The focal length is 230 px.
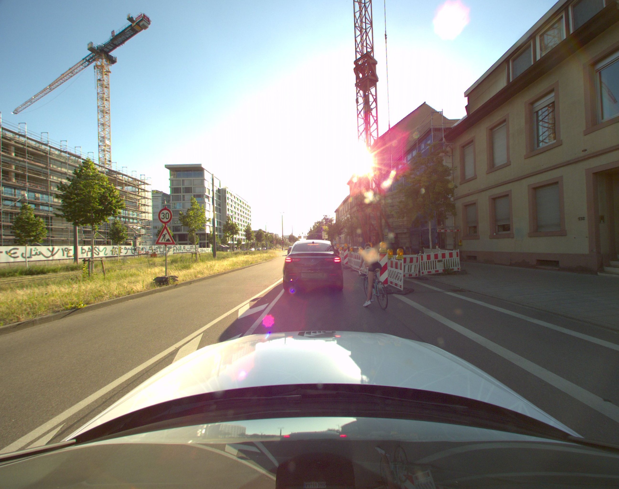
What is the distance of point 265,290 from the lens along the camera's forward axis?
792cm

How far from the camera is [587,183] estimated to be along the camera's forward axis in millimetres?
8345

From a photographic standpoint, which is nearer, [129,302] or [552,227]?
[129,302]

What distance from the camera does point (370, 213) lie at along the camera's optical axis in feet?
51.4

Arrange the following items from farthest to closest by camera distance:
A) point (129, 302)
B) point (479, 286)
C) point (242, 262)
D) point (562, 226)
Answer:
point (242, 262) → point (562, 226) → point (479, 286) → point (129, 302)

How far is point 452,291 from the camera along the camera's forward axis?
7.49 meters

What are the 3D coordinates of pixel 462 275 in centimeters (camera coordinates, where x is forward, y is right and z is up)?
(1023, 657, -139)

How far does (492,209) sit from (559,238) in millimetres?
3715

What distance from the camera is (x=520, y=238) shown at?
36.1ft

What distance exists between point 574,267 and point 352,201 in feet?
137

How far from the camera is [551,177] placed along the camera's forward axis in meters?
9.55

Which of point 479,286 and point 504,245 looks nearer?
point 479,286

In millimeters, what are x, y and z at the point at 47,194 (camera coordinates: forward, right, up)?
(40918, -47017, 8517)

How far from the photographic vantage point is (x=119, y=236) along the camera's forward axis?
30.8 meters

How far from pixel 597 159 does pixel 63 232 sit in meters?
66.9

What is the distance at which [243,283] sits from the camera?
31.0ft

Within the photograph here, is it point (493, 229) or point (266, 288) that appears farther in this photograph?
point (493, 229)

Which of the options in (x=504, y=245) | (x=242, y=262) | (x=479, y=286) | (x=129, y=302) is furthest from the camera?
(x=242, y=262)

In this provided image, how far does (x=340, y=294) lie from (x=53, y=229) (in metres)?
59.1

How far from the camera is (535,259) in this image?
1030 cm

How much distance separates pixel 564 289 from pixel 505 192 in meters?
6.88

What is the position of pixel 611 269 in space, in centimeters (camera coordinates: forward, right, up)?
(793, 1019, -88)

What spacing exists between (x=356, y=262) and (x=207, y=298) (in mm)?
8507
